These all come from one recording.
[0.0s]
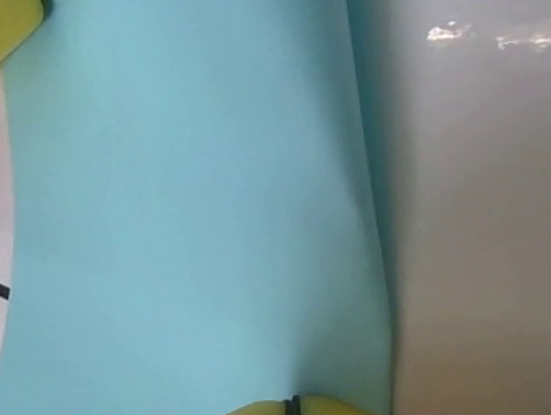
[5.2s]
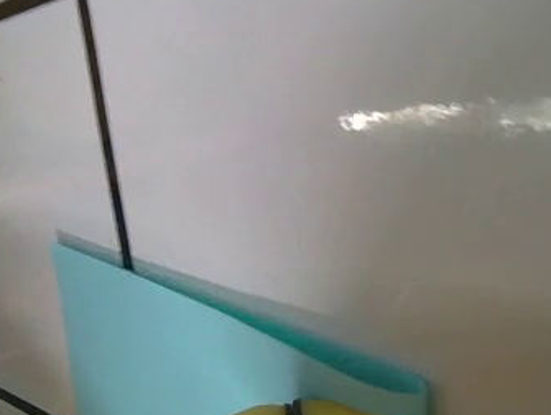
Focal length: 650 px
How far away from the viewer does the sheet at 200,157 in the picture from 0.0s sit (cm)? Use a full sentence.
From the lens, the sheet at 200,157 in the picture from 0.0s is about 9.2 cm away.
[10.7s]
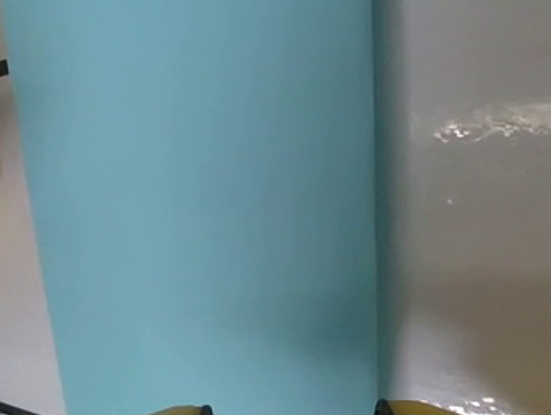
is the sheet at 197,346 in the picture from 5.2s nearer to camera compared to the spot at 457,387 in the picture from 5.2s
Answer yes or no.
No
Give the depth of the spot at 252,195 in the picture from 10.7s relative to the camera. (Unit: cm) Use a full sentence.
The spot at 252,195 in the picture from 10.7s sits 12.3 cm from the camera.
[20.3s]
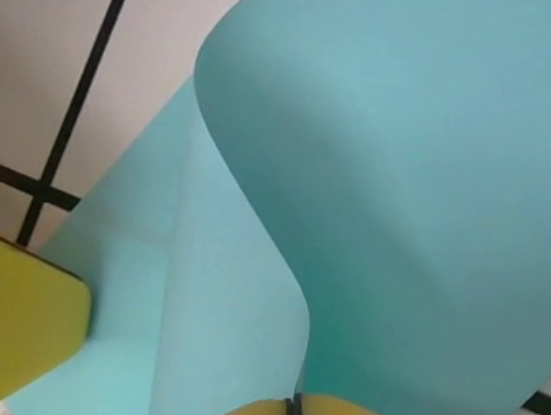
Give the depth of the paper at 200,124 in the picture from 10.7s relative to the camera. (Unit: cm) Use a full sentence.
In camera coordinates, the paper at 200,124 in the picture from 10.7s has a depth of 12.8 cm.
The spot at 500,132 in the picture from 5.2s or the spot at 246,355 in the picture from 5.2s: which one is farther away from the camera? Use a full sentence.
Between the spot at 500,132 in the picture from 5.2s and the spot at 246,355 in the picture from 5.2s, the greater distance from the camera belongs to the spot at 246,355 in the picture from 5.2s.
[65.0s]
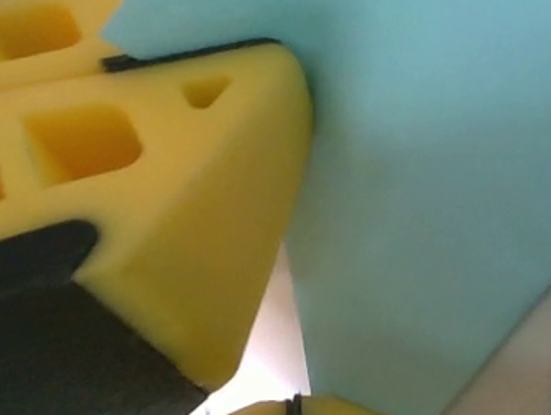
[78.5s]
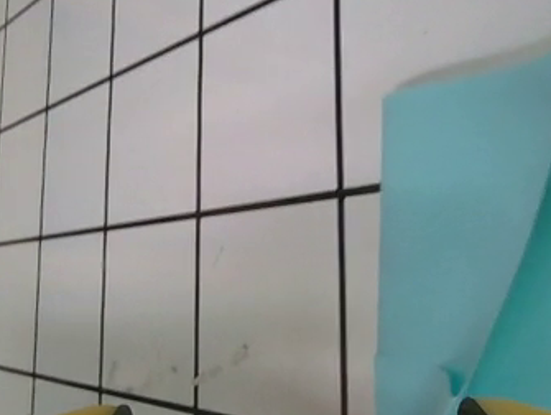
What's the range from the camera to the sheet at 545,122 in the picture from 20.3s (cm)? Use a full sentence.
The photo places the sheet at 545,122 in the picture from 20.3s at a depth of 11.9 cm.
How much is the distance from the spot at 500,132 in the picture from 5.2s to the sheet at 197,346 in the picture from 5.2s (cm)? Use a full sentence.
From the spot at 500,132 in the picture from 5.2s to the sheet at 197,346 in the picture from 5.2s it is 6.8 cm.
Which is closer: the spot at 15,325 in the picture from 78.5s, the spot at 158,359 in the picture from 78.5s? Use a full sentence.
Looking at the spot at 15,325 in the picture from 78.5s and the spot at 158,359 in the picture from 78.5s, what sits nearer the lens is the spot at 158,359 in the picture from 78.5s.
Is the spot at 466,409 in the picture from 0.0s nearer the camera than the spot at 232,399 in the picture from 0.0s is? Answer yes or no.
Yes
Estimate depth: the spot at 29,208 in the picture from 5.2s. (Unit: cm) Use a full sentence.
The spot at 29,208 in the picture from 5.2s sits 14.9 cm from the camera.
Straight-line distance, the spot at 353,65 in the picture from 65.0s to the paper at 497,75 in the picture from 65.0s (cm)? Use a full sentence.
The 3D distance between the spot at 353,65 in the picture from 65.0s and the paper at 497,75 in the picture from 65.0s comes to 1.8 cm.
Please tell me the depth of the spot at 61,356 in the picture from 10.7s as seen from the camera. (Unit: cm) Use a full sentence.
The depth of the spot at 61,356 in the picture from 10.7s is 17.7 cm.
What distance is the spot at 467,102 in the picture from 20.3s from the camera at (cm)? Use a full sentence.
The spot at 467,102 in the picture from 20.3s is at a depth of 12.4 cm.
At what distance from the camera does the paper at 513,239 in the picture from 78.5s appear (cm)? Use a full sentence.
From the look of it, the paper at 513,239 in the picture from 78.5s is 21.3 cm from the camera.
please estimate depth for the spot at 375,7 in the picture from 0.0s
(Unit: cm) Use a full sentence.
In camera coordinates, the spot at 375,7 in the picture from 0.0s has a depth of 6.8 cm.
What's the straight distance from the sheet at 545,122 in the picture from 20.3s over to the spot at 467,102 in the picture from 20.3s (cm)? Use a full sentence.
The real-world distance between the sheet at 545,122 in the picture from 20.3s and the spot at 467,102 in the picture from 20.3s is approximately 1.5 cm.
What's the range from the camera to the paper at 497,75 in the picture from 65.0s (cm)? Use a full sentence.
The z-distance from the camera to the paper at 497,75 in the picture from 65.0s is 6.3 cm.
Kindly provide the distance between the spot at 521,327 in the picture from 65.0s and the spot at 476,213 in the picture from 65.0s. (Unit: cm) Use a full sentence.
As the crow flies, the spot at 521,327 in the picture from 65.0s to the spot at 476,213 in the picture from 65.0s is 1.3 cm.
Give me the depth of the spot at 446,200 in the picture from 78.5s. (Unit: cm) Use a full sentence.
The scene depth at the spot at 446,200 in the picture from 78.5s is 23.4 cm.
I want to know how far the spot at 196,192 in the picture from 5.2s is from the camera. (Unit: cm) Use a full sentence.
The spot at 196,192 in the picture from 5.2s lies at roughly 10.6 cm from the camera.
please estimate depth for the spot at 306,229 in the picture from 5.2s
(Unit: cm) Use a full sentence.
From the look of it, the spot at 306,229 in the picture from 5.2s is 9.1 cm from the camera.
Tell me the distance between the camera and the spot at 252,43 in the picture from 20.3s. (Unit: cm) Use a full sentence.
Looking through the camera, the spot at 252,43 in the picture from 20.3s is about 14.1 cm away.
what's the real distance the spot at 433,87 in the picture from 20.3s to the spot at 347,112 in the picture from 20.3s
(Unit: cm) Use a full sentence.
A straight line from the spot at 433,87 in the picture from 20.3s to the spot at 347,112 in the picture from 20.3s would be 1.7 cm long.
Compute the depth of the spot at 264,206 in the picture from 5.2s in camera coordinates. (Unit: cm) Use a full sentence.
The spot at 264,206 in the picture from 5.2s lies at roughly 9.5 cm from the camera.
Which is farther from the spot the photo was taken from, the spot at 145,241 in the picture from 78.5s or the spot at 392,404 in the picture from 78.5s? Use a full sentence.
Comparing how far the spot at 145,241 in the picture from 78.5s and the spot at 392,404 in the picture from 78.5s are from the camera, the farther is the spot at 145,241 in the picture from 78.5s.
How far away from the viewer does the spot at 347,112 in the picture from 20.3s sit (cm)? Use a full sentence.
Measured from the camera, the spot at 347,112 in the picture from 20.3s is 13.1 cm away.
